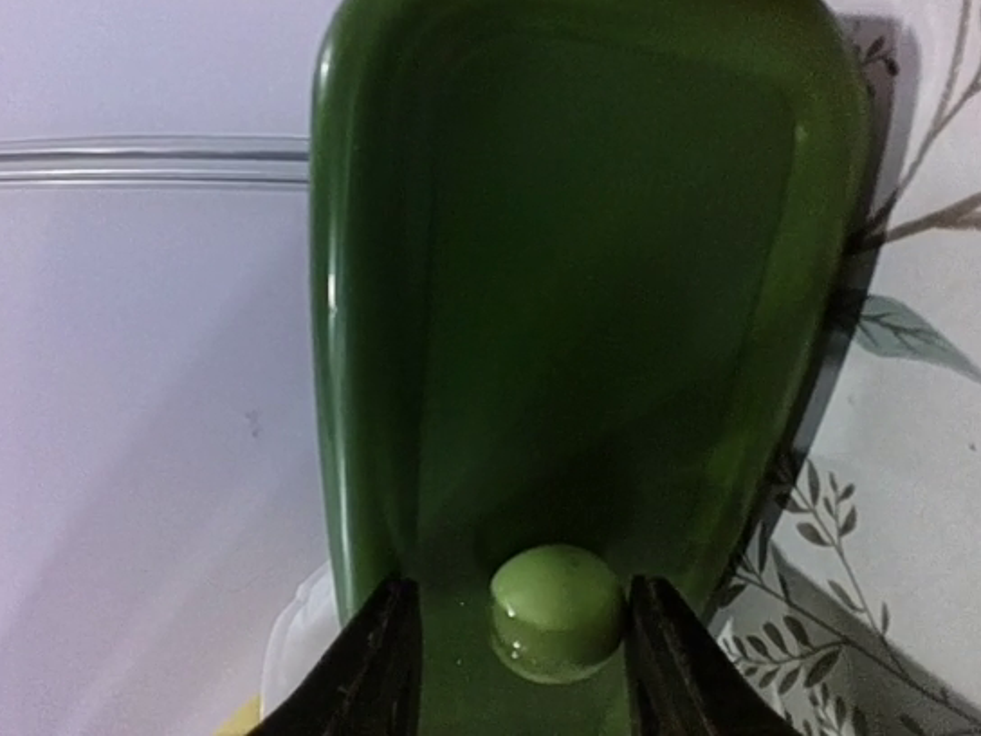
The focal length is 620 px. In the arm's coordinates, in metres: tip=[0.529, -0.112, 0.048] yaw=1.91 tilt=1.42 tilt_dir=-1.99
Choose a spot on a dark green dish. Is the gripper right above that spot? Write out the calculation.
Dark green dish: pixel (563, 231)
Where the gripper would land: (523, 605)
Gap right in the image ≈ 0.038 m
Gap up in the image ≈ 0.050 m
Image right, in the arm's axes = (cos(yaw), sin(yaw)) = (cos(1.91), sin(1.91)) = (-0.333, 0.943)
Image up, in the arm's axes = (-sin(yaw), cos(yaw)) = (-0.943, -0.333)
Move = gap right × image right + gap up × image up = 0.038 × (-0.333, 0.943) + 0.050 × (-0.943, -0.333) = (-0.060, 0.019) m
Target = tip + move = (0.529, -0.112) + (-0.060, 0.019) = (0.469, -0.093) m
Length of the move = √((-0.060)² + 0.019²) = 0.063 m
Lined up (within 0.02 m)? 0.063 ≥ 0.02, so no
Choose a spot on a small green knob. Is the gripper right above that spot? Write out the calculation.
Small green knob: pixel (558, 607)
Where the gripper would land: (523, 605)
Gap right in the image ≈ 0.015 m
Gap up in the image ≈ 0.002 m
Image right, in the arm's axes = (cos(yaw), sin(yaw)) = (cos(1.91), sin(1.91)) = (-0.333, 0.943)
Image up, in the arm's axes = (-sin(yaw), cos(yaw)) = (-0.943, -0.333)
Move = gap right × image right + gap up × image up = 0.015 × (-0.333, 0.943) + 0.002 × (-0.943, -0.333) = (-0.007, 0.013) m
Target = tip + move = (0.529, -0.112) + (-0.007, 0.013) = (0.522, -0.099) m
Length of the move = √((-0.007)² + 0.013²) = 0.015 m
Lined up (within 0.02 m)? 0.015 < 0.02, so yes
